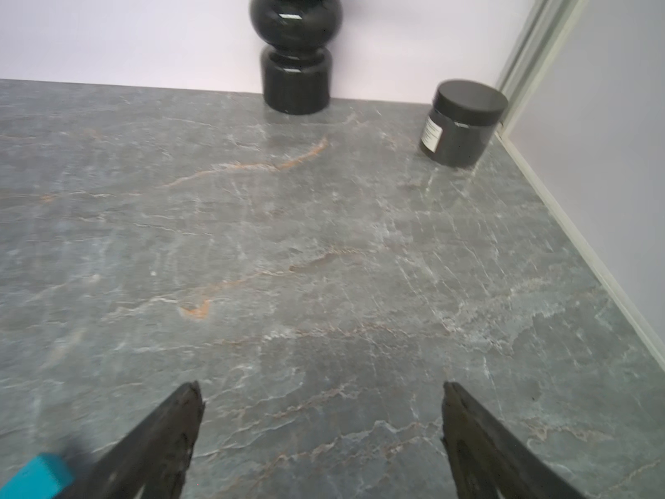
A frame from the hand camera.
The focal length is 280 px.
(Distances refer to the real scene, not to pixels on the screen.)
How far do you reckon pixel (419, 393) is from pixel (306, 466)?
Just about 7.3 cm.

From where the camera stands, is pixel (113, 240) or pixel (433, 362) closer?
That's pixel (433, 362).

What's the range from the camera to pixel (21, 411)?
14.0 cm or so.

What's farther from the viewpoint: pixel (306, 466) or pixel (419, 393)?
Probably pixel (419, 393).

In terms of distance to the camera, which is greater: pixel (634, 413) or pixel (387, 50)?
Pixel (387, 50), it's more distant.

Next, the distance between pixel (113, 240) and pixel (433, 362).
Roughly 24.9 cm.

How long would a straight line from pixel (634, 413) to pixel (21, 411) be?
roughly 34.4 cm

